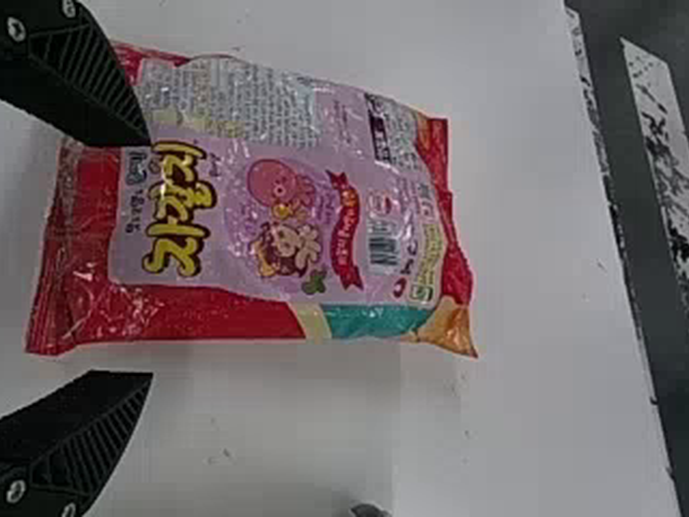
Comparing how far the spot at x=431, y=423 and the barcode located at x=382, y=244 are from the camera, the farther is the spot at x=431, y=423.
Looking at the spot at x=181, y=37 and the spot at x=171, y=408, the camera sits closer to the spot at x=171, y=408.
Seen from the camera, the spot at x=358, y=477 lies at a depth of 270 mm.
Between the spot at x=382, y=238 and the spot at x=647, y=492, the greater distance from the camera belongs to the spot at x=647, y=492.
